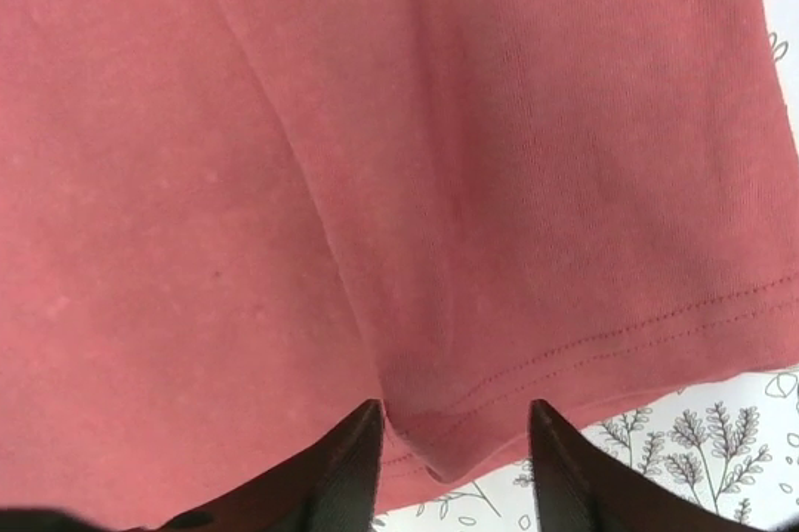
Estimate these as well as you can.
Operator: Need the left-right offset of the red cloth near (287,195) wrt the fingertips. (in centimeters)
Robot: 4.3 to the left
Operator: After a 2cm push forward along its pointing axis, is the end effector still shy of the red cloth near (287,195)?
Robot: Yes.
